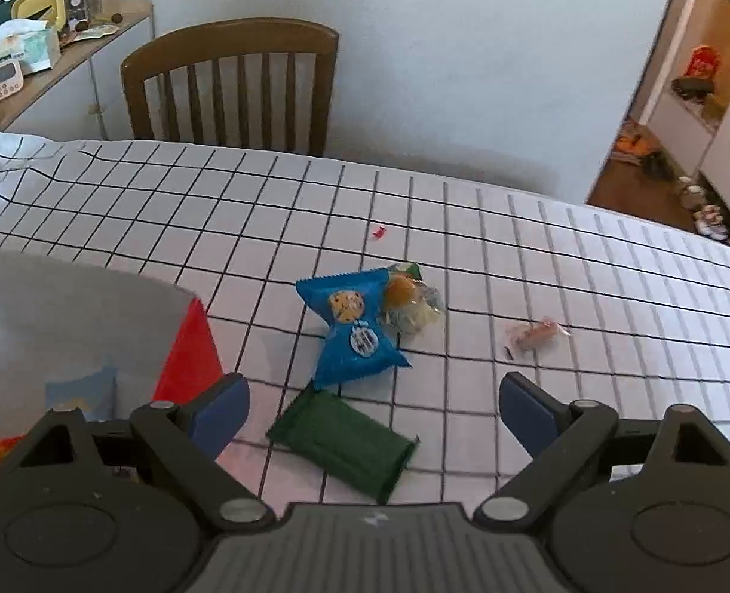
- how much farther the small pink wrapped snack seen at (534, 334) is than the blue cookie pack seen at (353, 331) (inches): 1.9
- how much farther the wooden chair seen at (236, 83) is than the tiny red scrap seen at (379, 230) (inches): 16.9
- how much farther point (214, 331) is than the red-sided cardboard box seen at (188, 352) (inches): 4.8
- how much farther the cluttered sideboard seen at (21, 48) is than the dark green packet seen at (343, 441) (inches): 9.5
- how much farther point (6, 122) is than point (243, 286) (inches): 4.3
